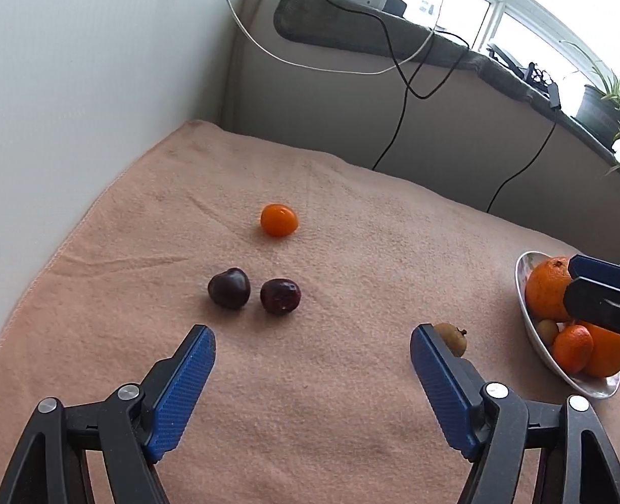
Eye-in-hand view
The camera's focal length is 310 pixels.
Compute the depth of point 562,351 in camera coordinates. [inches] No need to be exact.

7 inches.

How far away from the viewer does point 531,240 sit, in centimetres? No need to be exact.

36 centimetres.

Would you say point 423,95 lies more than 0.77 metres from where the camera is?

No.

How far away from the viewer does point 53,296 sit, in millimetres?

139 millimetres.

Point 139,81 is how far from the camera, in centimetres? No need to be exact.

20 centimetres.

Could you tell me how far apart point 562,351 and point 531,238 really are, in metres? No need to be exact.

0.24 metres.

